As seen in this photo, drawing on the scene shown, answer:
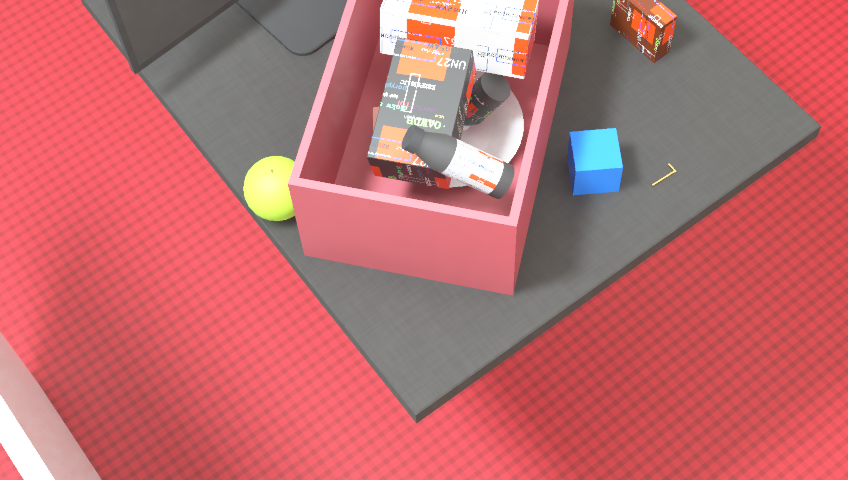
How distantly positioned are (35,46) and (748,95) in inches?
69.77

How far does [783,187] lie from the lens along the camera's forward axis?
8.989ft

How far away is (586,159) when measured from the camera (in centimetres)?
165.2

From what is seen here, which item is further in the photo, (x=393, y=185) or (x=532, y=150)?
(x=393, y=185)

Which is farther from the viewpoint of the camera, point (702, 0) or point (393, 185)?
point (702, 0)

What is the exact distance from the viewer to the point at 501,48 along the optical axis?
5.352 feet

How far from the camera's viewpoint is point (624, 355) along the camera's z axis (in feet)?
8.45

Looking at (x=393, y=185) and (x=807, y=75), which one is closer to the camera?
(x=393, y=185)

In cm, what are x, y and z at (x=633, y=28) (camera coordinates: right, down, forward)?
(27.3, -27.6, 177.4)

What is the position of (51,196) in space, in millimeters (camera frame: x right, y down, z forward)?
(-763, -89, 2789)

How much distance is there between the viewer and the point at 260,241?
107.15 inches

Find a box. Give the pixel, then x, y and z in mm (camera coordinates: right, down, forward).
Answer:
(466, 28), at (51, -252, 1619)

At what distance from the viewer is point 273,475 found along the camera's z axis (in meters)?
2.49

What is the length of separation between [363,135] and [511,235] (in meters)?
0.33

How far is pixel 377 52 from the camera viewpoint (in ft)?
5.93

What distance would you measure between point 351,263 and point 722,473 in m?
1.09

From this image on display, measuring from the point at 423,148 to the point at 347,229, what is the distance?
0.477 ft

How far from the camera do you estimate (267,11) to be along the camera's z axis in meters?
1.84
